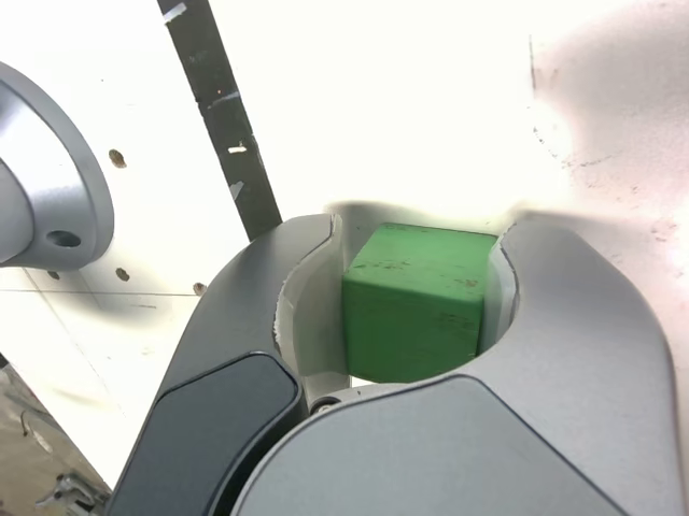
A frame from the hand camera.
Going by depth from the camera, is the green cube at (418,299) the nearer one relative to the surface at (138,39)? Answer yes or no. yes
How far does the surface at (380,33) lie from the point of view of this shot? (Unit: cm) 12.0 cm
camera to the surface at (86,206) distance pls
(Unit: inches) 7.4 in
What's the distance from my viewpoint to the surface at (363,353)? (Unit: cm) 12.4 cm
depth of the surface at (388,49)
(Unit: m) 0.122 m
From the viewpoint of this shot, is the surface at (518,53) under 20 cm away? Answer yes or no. yes
